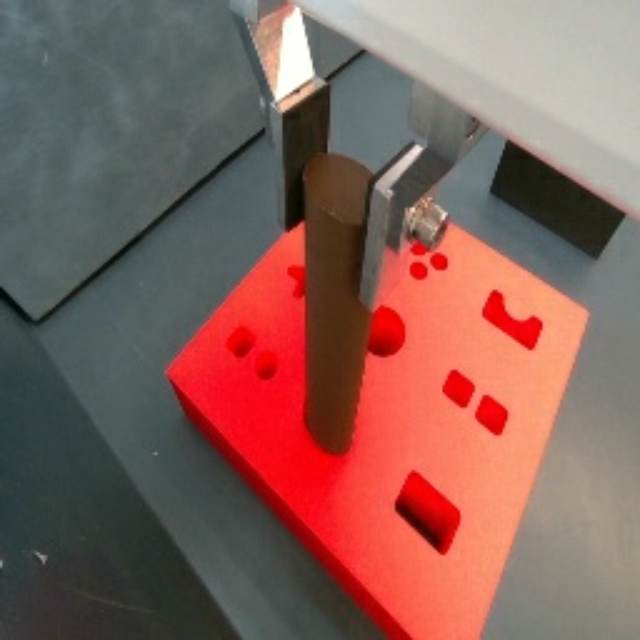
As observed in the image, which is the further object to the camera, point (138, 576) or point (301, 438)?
point (301, 438)

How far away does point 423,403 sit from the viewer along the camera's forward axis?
266 millimetres

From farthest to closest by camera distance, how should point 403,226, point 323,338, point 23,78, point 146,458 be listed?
1. point 23,78
2. point 146,458
3. point 323,338
4. point 403,226

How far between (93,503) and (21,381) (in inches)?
3.71

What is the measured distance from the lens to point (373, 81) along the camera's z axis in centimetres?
54.0

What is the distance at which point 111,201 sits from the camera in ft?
1.257

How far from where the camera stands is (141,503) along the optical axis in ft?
0.911

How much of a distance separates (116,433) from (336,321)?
0.229 m

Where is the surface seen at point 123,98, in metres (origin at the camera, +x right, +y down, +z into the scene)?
(-0.189, -0.168, 0.388)

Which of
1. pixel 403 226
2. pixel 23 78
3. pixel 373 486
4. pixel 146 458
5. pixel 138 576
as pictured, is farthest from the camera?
pixel 23 78

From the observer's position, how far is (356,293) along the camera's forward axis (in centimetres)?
15.5

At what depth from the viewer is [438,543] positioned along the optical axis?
27.0 centimetres

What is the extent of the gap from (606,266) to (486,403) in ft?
0.734

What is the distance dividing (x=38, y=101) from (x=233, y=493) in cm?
31.3

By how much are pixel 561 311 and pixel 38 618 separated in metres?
0.345

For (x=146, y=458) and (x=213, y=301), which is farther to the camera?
(x=213, y=301)

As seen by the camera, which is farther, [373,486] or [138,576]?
[373,486]

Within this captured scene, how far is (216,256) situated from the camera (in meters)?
0.394

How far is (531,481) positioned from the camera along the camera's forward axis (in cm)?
24.2

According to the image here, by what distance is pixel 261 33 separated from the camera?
0.118 metres

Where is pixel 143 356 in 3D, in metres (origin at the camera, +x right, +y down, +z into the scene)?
(-0.148, 0.022, 0.342)

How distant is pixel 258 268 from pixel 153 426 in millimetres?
127

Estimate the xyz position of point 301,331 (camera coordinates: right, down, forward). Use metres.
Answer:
(-0.008, 0.005, 0.293)
